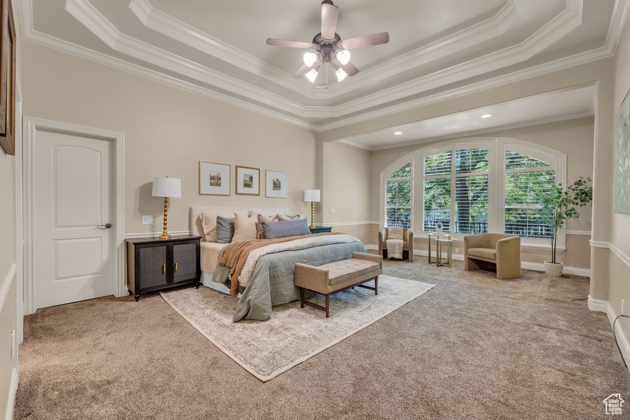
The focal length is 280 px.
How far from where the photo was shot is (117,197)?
354 cm

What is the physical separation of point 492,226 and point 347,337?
15.8ft

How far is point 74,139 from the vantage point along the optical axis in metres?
3.31

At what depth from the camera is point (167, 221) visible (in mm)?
4008

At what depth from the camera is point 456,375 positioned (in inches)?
76.3

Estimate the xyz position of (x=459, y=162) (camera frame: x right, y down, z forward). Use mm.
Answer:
(3195, -1049, 6305)

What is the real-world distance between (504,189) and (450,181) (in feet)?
3.48

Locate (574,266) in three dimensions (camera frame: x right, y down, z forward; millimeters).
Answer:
(4544, 992, 4988)

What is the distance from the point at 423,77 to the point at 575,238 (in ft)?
12.9

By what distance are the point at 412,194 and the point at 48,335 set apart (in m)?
6.69

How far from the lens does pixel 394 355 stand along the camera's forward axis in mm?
2197

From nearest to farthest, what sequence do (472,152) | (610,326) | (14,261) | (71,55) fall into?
(14,261), (610,326), (71,55), (472,152)

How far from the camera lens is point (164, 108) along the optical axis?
3975mm

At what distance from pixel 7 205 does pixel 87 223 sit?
219 cm

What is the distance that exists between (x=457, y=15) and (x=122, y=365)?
14.7 feet

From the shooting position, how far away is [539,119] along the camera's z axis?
205 inches

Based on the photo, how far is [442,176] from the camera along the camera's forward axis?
6.52 meters

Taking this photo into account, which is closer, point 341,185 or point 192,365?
point 192,365

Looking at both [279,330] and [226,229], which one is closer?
[279,330]

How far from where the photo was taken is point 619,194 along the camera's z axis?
246cm

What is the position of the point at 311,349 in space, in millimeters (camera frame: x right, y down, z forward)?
(-27, 1110, 2264)

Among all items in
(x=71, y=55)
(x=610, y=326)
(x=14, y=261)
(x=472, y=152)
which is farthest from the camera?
(x=472, y=152)

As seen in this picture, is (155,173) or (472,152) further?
(472,152)
